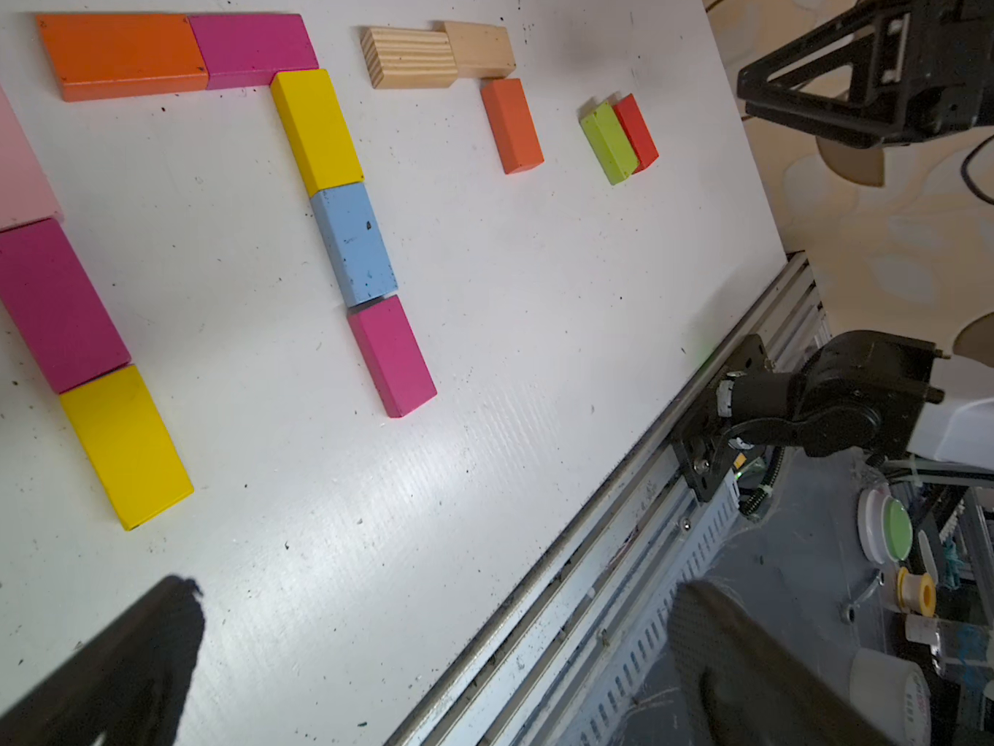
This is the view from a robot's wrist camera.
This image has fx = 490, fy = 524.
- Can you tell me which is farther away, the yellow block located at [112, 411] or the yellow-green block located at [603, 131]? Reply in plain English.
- That's the yellow-green block.
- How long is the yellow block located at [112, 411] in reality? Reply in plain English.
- 5.7 centimetres end to end.
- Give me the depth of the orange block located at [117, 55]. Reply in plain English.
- 21.5 centimetres.
